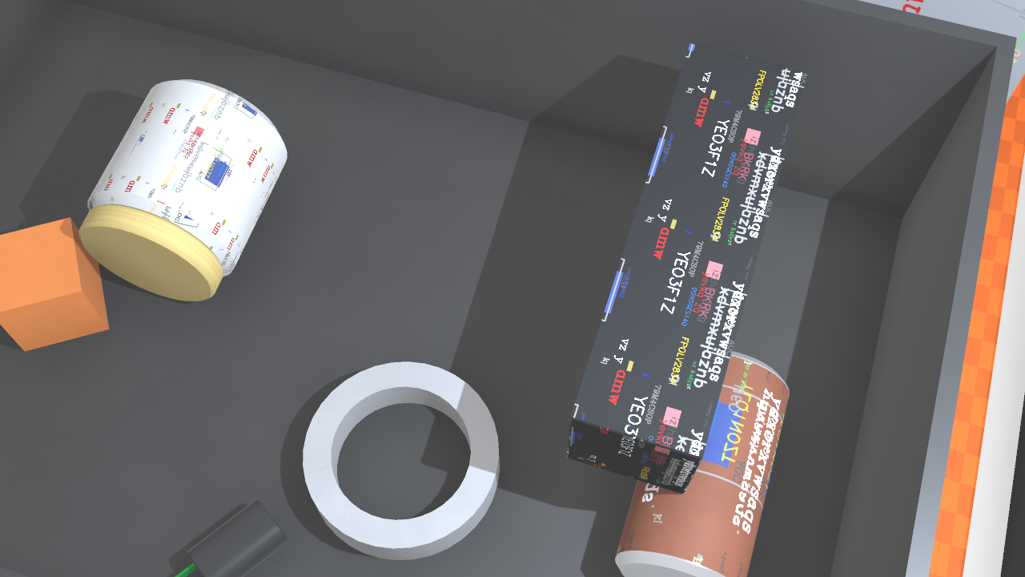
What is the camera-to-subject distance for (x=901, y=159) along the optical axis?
691 mm

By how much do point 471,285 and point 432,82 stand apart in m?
0.14

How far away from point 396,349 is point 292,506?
108mm

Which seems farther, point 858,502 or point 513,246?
point 513,246

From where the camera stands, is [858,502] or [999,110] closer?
[999,110]

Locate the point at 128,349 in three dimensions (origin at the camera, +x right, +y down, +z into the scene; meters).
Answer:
(-0.226, 0.036, 0.705)

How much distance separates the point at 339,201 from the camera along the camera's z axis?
75.0 cm

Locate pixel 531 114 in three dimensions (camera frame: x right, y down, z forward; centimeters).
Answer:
(1.2, -11.2, 76.9)

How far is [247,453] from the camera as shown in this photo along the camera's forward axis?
67.4 cm

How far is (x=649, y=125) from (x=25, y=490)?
0.42m

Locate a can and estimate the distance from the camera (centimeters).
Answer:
[716, 490], 59.4 centimeters

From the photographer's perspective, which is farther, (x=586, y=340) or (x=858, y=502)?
(x=586, y=340)

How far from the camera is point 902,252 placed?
70.6cm

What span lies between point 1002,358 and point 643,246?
3.330 ft

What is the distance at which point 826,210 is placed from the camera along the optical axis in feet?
2.44

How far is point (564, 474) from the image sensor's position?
2.189ft

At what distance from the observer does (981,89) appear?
602 millimetres

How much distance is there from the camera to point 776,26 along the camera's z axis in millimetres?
629
